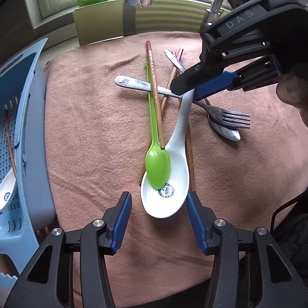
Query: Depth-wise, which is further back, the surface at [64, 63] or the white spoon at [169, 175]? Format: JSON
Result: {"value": "surface at [64, 63]"}
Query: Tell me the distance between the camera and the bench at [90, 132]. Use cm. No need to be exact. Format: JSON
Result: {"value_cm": 15}
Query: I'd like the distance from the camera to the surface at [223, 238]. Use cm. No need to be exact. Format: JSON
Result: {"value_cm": 6}
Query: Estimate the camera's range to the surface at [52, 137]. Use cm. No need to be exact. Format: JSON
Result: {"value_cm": 15}
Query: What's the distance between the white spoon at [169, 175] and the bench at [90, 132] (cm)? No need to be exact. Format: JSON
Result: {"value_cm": 10}
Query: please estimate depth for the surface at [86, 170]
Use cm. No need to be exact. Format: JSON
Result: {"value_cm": 14}
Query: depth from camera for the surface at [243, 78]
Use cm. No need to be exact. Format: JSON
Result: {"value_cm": 12}
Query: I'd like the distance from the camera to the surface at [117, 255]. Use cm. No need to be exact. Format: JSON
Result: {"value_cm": 12}
